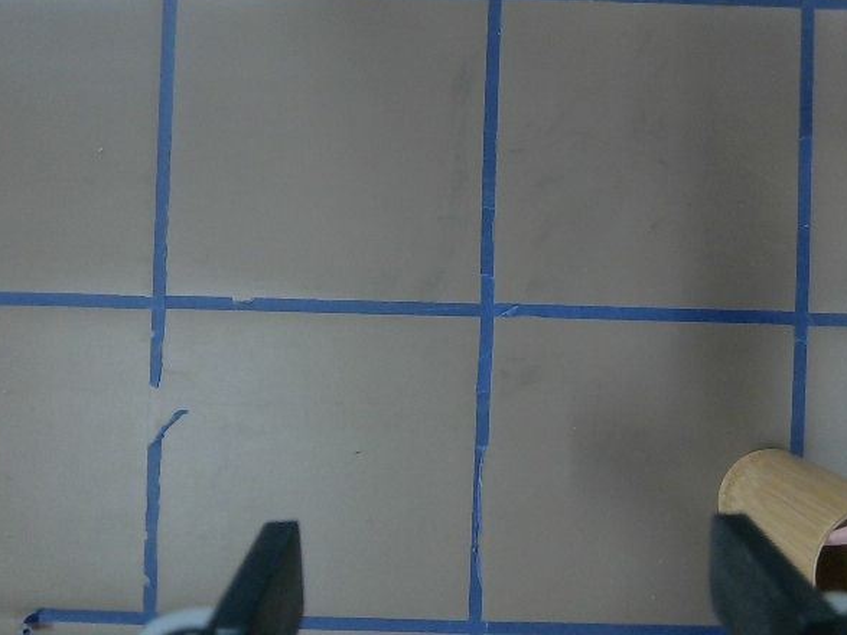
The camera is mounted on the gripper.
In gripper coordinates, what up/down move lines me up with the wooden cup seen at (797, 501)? Down by 98 millimeters.
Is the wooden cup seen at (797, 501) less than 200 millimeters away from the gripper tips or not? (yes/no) No.
